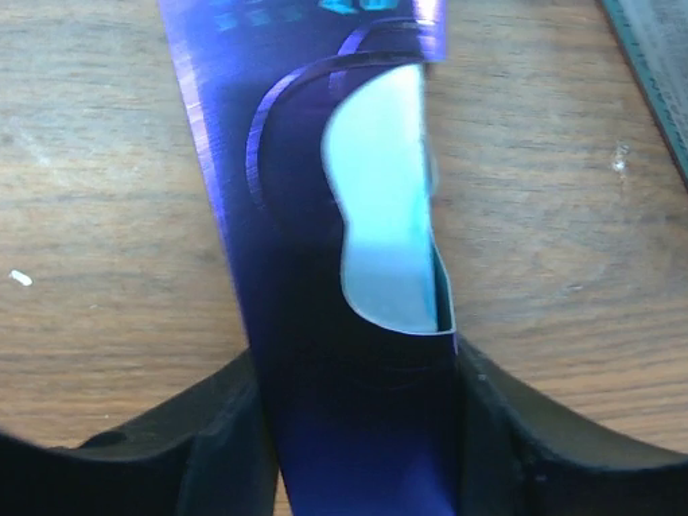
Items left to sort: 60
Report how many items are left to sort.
There are 60 items left to sort.
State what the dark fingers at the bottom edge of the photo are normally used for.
gripping and holding objects
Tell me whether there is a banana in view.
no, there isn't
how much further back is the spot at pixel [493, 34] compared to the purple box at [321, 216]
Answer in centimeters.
2.3 cm
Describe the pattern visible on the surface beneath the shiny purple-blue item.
brown wood grain
